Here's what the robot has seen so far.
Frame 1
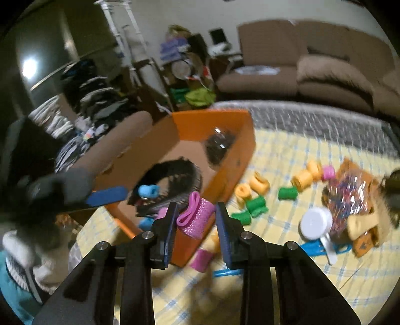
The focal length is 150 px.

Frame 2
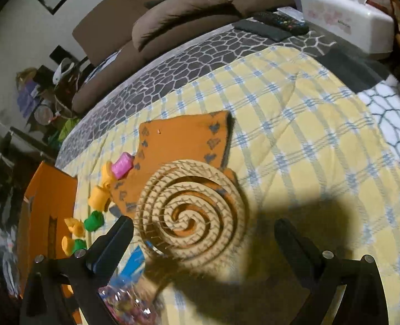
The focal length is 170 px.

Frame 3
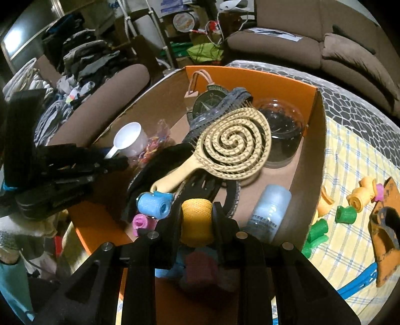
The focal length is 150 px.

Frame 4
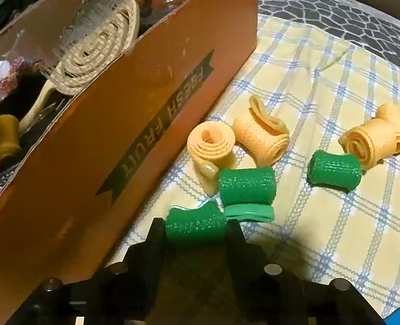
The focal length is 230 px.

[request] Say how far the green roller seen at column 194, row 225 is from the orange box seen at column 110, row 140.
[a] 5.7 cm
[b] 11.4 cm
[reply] [a]
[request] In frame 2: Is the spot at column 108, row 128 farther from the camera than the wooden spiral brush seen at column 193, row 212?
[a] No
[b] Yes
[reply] [b]
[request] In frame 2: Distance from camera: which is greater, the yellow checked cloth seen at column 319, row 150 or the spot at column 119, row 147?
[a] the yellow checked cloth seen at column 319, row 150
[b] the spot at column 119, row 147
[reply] [b]
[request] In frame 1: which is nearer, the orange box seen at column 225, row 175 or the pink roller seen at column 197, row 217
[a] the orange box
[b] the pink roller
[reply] [b]
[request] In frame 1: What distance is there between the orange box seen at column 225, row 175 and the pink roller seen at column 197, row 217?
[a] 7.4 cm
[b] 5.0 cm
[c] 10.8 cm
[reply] [c]
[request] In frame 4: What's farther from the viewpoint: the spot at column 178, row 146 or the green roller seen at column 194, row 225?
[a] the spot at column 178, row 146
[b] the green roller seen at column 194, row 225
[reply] [a]
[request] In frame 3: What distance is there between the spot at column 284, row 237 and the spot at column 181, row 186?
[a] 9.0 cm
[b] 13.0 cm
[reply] [b]
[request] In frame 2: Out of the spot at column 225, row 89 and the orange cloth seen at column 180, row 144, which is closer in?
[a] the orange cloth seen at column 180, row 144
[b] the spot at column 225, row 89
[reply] [a]
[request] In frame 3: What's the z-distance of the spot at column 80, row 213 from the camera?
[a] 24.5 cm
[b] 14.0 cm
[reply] [b]
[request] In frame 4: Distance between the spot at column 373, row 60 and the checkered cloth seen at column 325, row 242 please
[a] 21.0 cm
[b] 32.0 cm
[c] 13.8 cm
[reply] [a]
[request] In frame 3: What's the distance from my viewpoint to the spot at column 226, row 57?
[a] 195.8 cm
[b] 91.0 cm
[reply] [b]
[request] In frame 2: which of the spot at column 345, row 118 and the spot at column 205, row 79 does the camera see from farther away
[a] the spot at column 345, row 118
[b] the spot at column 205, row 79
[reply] [b]
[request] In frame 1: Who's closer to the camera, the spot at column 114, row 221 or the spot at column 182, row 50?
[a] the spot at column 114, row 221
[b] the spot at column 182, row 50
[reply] [a]
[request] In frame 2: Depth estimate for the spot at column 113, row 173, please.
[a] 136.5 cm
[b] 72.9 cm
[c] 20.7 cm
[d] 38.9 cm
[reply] [c]
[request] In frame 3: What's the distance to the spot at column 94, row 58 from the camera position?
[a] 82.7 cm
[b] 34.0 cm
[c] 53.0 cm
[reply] [c]
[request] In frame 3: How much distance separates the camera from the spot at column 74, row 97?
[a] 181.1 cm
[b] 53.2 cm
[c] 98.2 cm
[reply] [b]
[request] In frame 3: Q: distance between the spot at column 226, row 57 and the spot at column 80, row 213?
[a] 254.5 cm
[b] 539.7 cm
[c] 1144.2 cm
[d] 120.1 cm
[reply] [d]
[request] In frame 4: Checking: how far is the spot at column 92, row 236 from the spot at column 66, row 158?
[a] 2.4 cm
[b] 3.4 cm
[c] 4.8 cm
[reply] [c]
